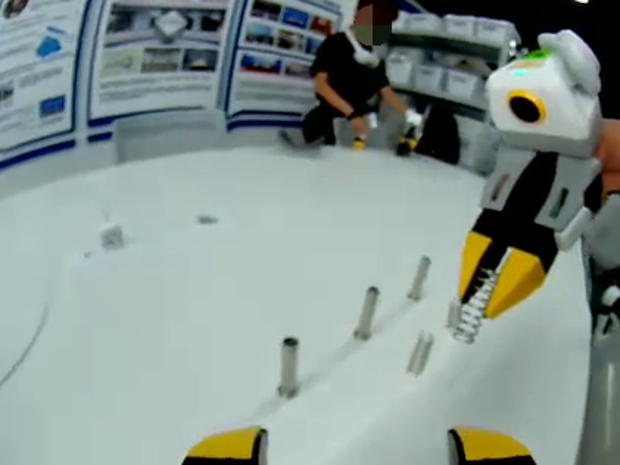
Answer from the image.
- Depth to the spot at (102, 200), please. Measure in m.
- It's 0.57 meters away.
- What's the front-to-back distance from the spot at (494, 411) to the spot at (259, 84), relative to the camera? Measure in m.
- About 2.08 meters further away.
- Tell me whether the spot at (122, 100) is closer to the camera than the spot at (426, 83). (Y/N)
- Y
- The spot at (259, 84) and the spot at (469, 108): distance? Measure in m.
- 1.70 meters or so.
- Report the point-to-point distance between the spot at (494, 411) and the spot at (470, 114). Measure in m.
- approx 2.79 meters
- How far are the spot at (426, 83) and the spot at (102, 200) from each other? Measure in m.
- About 2.68 meters apart.
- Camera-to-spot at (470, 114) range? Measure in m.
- Close to 2.39 meters.
